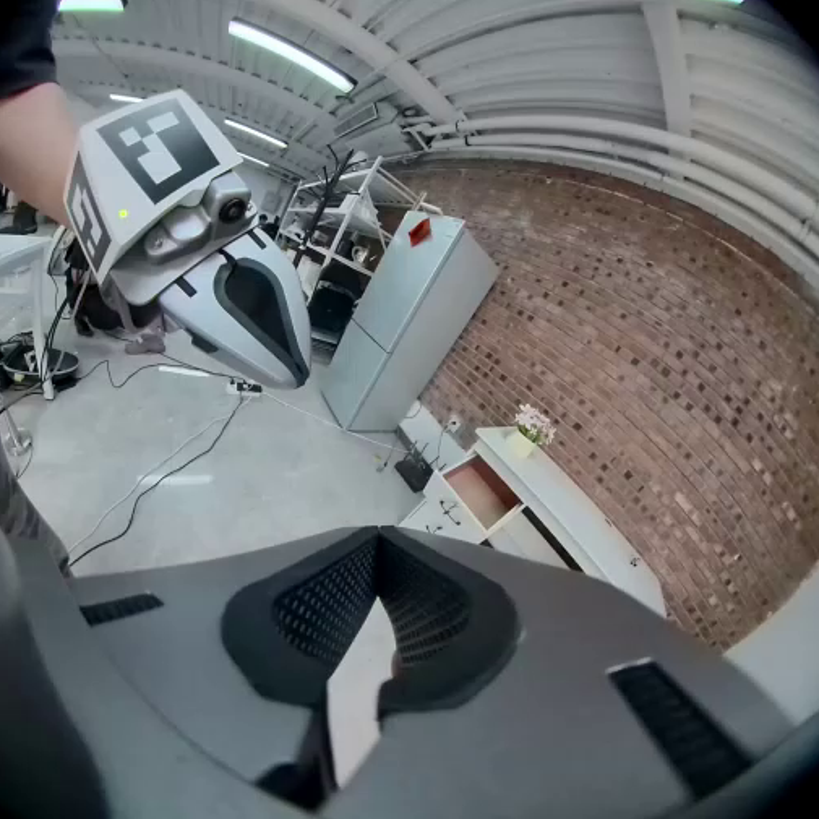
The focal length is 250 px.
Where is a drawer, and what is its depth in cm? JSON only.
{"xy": [480, 485], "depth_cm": 107.4}
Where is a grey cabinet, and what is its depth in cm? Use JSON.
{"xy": [409, 320], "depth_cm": 138.5}
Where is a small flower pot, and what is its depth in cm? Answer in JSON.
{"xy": [531, 428], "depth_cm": 93.4}
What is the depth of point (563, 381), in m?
1.240
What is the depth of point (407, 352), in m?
1.558
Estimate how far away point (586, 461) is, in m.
1.115
